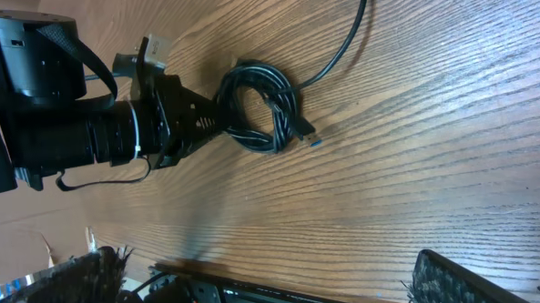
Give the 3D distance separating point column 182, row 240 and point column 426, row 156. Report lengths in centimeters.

Roughly 43.3 centimeters

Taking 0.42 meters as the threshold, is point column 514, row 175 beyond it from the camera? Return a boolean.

False

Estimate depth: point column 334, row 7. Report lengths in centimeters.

Roughly 26.8 centimeters

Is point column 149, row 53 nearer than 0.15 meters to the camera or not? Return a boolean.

False

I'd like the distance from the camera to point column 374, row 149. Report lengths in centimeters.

Roughly 26.5 centimeters

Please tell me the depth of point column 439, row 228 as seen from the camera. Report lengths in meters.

Roughly 0.239 meters

